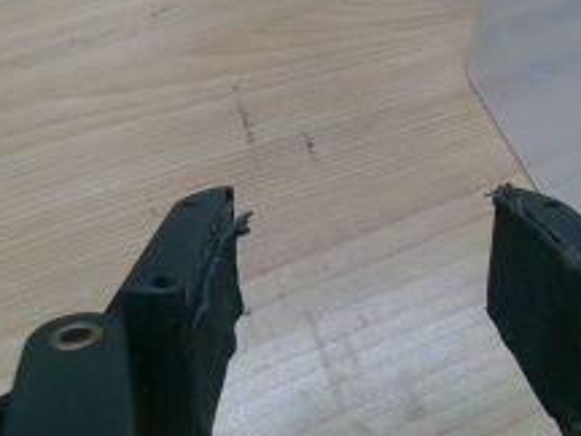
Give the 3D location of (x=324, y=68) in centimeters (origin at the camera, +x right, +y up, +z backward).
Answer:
(1.4, 6.2, -23.8)

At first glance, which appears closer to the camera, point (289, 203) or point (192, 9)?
point (289, 203)

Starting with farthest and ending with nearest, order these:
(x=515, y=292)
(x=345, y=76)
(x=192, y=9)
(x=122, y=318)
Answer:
(x=192, y=9), (x=345, y=76), (x=515, y=292), (x=122, y=318)

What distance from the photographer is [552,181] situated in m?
0.195

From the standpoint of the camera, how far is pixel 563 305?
0.079 meters

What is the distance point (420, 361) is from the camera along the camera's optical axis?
18.5 centimetres

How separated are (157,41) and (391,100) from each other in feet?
0.348

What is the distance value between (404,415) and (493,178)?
8.9 cm

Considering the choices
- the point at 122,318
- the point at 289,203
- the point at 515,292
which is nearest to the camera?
the point at 122,318

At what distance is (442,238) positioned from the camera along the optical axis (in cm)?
20.2

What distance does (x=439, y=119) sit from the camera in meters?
0.222

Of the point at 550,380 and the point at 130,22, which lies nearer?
the point at 550,380

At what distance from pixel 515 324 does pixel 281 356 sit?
0.108 metres

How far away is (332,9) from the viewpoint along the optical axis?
252 mm

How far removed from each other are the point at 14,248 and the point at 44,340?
0.167m

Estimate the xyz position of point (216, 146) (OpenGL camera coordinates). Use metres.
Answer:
(-0.029, 0.028, -0.228)

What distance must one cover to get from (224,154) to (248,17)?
70 millimetres

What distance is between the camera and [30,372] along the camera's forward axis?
0.063m

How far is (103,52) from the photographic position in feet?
0.837

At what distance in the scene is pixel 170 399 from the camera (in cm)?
7.6

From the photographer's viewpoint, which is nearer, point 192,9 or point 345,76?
point 345,76

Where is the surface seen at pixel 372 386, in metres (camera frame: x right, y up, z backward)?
(0.026, -0.052, -0.184)

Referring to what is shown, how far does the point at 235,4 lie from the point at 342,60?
0.193ft
